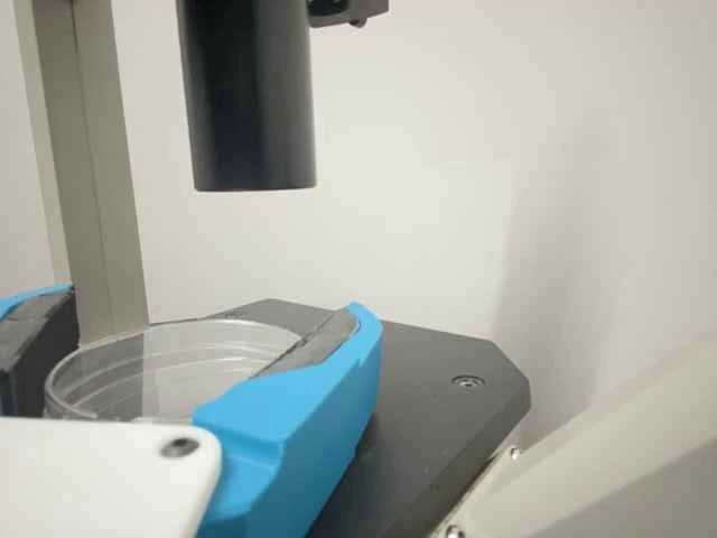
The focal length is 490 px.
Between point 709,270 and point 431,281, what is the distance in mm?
262

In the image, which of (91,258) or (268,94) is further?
(91,258)

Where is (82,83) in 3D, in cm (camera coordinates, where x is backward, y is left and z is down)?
(-22.3, 12.3, -8.5)

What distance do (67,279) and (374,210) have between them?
38.0 cm

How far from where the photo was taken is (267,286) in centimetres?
62.5

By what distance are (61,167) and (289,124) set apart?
133 millimetres

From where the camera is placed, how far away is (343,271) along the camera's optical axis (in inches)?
23.44

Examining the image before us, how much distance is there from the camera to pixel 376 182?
1.821ft

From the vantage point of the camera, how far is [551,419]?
506 mm

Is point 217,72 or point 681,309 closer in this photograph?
point 217,72

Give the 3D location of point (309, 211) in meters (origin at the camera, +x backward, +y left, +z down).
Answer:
(-0.585, 0.053, -0.071)

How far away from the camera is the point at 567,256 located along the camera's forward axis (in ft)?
1.637

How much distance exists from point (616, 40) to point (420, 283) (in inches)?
11.68

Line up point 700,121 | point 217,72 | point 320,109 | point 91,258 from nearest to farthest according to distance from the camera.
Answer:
point 217,72
point 91,258
point 700,121
point 320,109

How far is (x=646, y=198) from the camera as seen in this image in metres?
0.456

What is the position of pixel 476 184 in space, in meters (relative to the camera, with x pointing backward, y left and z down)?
(-0.518, -0.130, -0.091)

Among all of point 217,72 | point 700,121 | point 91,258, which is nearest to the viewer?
point 217,72

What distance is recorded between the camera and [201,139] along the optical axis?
0.147m

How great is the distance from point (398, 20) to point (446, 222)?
0.212 meters

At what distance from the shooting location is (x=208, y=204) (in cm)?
60.3

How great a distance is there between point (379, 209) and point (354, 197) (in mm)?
32

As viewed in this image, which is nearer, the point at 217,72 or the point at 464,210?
the point at 217,72

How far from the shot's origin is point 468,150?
51.1 cm
